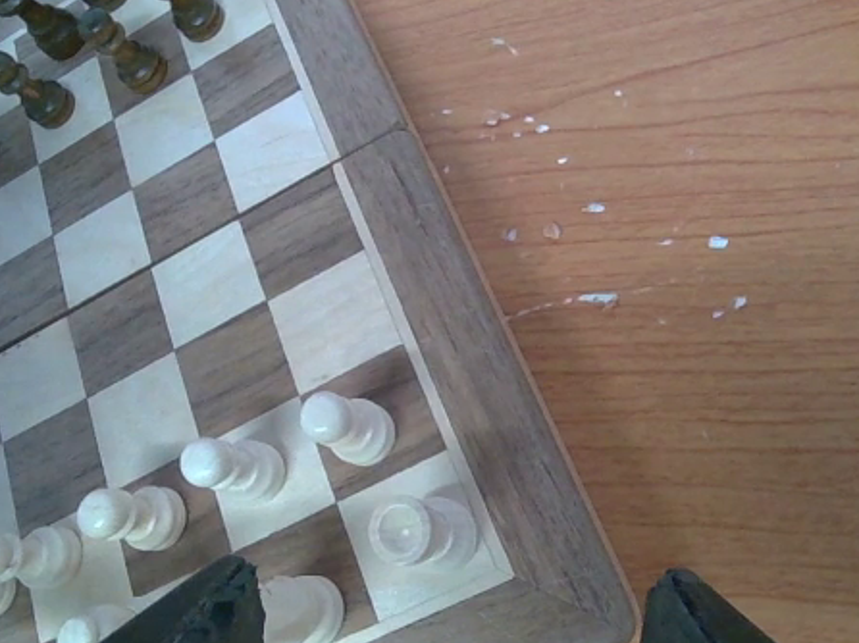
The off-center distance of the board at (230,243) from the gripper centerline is 6.6 cm left.
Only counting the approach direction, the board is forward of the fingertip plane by 13.3 cm.
